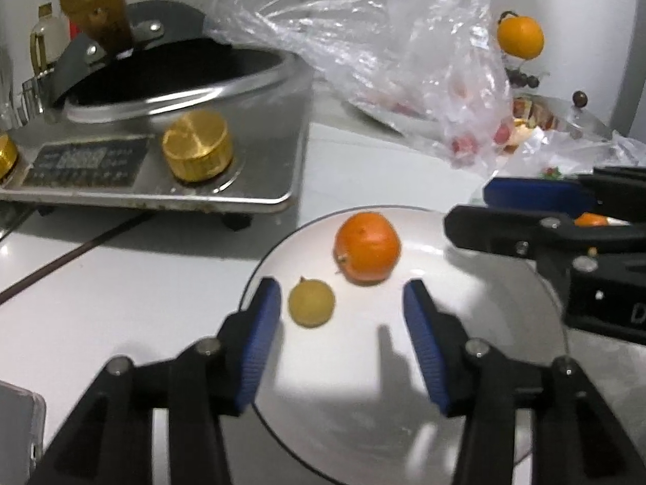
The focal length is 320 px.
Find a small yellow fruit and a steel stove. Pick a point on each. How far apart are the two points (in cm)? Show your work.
Small yellow fruit: at (311, 302), depth ~ 15.3 cm
Steel stove: at (177, 169), depth ~ 15.1 cm
Difference across the image ~ 9.9 cm
Depth difference = 15.3 - 15.1 = 0.2 cm
Straight-line distance = sqrt(difference across the image**2 + depth difference**2) = sqrt(9.9**2 + 0.2**2) = 9.9 cm
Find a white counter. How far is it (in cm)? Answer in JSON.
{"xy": [146, 267], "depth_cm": 19.1}
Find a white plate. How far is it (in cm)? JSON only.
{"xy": [358, 416], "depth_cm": 12.4}
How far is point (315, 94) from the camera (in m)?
0.499
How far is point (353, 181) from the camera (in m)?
0.296
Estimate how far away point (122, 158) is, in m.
0.170
